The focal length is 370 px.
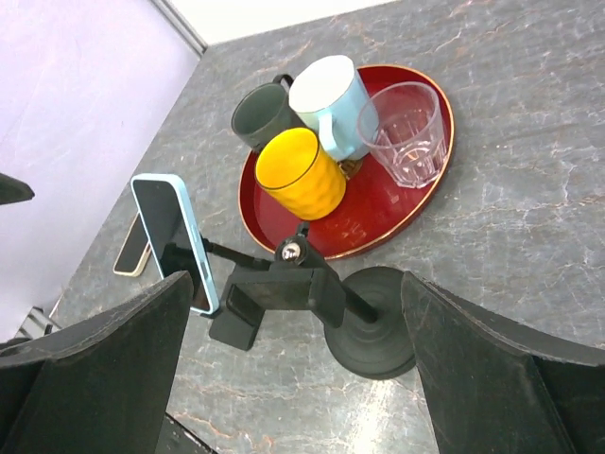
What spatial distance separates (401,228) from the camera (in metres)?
0.40

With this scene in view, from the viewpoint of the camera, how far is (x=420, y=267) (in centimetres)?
38.1

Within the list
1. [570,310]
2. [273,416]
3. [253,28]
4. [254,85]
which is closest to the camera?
[570,310]

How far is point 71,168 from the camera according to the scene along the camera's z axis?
2.533 feet

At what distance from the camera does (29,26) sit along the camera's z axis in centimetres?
68.4

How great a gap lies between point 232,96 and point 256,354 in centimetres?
51.6

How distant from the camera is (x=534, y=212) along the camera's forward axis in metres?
0.35

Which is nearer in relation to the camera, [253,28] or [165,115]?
[253,28]

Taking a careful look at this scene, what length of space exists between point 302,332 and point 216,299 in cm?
10.4

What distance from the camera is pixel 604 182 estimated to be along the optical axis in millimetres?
329

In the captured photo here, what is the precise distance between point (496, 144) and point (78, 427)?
0.43m

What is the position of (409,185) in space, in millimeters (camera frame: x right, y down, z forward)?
(124, -48, 422)

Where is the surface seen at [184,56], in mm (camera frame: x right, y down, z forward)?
(-296, -437, 936)

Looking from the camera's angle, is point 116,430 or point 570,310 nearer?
point 116,430

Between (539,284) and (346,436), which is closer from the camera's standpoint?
(539,284)

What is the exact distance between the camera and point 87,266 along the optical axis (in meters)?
0.72

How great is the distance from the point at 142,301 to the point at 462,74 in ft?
1.60

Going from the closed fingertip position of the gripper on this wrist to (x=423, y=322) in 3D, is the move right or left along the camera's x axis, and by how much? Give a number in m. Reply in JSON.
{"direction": "right", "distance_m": 0.043}

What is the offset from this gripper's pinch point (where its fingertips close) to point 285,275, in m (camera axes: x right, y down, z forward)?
(-0.007, 0.008, 0.070)

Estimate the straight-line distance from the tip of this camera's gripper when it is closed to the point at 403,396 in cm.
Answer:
24.6

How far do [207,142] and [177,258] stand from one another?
0.38 metres

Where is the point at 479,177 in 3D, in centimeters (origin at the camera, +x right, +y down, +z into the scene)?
(19.1, -5.4, 39.2)

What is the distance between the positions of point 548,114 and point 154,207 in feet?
1.37

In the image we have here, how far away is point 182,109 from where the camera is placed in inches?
32.18

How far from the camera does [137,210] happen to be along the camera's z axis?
28.30 inches

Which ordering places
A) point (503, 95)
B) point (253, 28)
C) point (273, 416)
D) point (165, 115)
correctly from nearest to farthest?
1. point (273, 416)
2. point (503, 95)
3. point (253, 28)
4. point (165, 115)

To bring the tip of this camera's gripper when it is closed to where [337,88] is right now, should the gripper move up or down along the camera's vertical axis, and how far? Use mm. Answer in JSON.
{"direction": "up", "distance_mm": 170}
